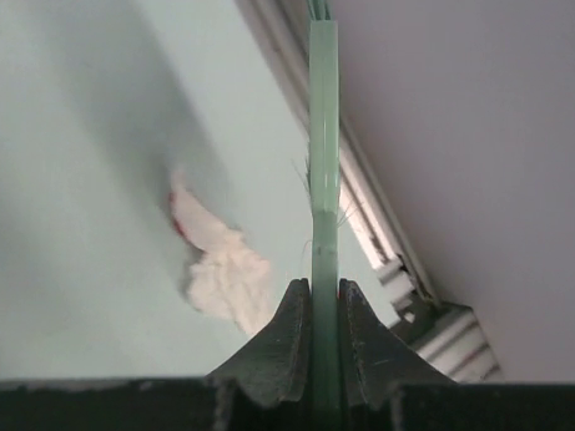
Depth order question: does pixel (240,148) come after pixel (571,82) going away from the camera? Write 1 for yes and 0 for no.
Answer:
1
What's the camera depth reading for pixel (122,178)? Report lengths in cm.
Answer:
About 41.2 cm
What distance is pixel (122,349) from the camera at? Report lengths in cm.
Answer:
About 40.5 cm
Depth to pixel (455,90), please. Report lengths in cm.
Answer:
About 37.1 cm
